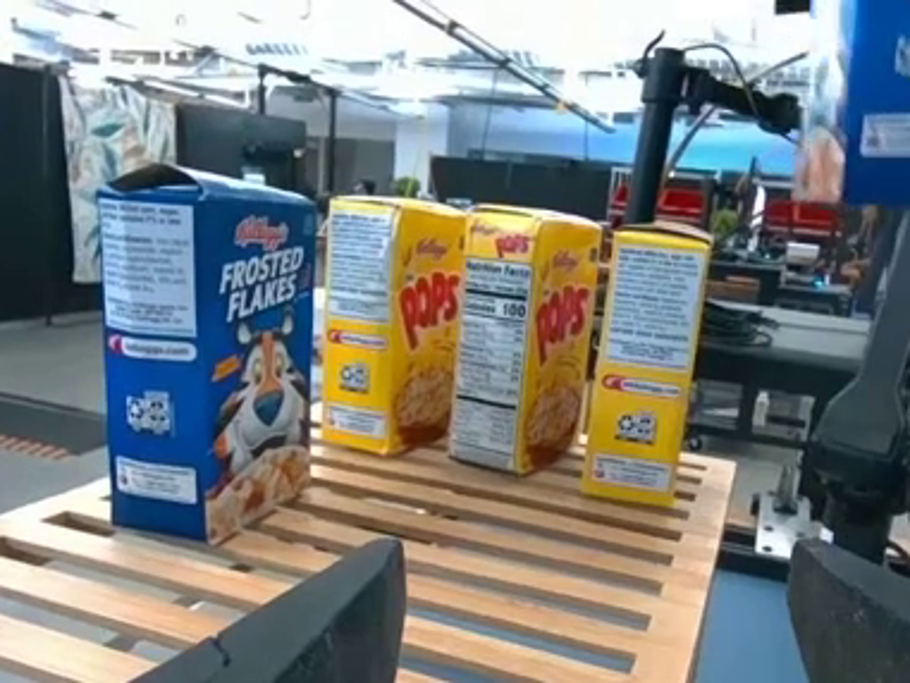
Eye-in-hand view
**Estimate depth: the blue cereal box at pixel column 206, row 247. (in centimetres) Tell me briefly.**
Somewhere near 24.6 cm.

**What width must the gripper clear to close on the blue cereal box at pixel column 206, row 247 (centimetres)? Tell me briefly.**
Close to 7.6 cm.

**i need the depth for the yellow cereal box at pixel column 648, row 345
(in centimetres) Tell me briefly.**
33.6 cm or so.

**What is the maximum extent of the blue cereal box at pixel column 206, row 247 (centimetres)? Tell me briefly.**
Maybe 12.1 cm.

